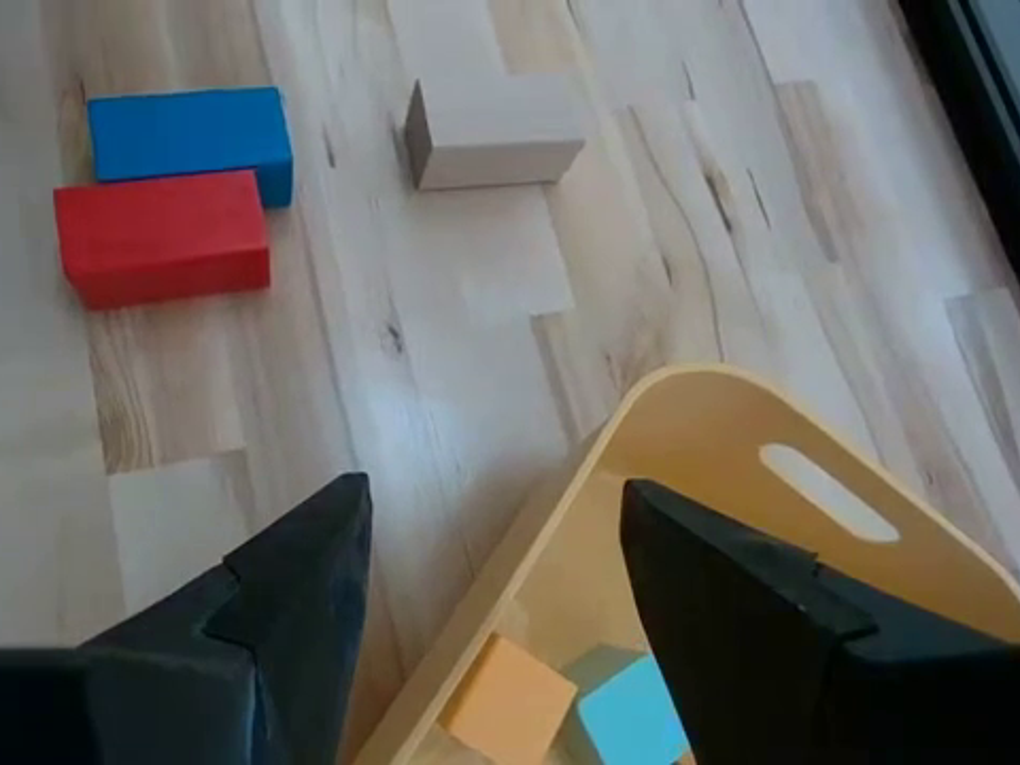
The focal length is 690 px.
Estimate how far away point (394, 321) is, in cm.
24.9
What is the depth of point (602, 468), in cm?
24.5
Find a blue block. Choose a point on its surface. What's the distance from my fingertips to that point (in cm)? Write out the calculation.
Where the fingertips would meet: pixel (505, 503), depth ≈ 10.9 cm
Blue block: pixel (190, 130), depth ≈ 21.9 cm
Forward = object depth − fingertip depth = 21.9 − 10.9 = 11.0 cm
Right of the fingertips ≈ -9.0 cm
Down from the fingertips ≈ -10.0 cm
Distance = √(forward² + right² + down²) = √(11.0² + (-9.0)² + (-10.0)²) = 17.4 cm
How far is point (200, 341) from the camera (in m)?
0.232
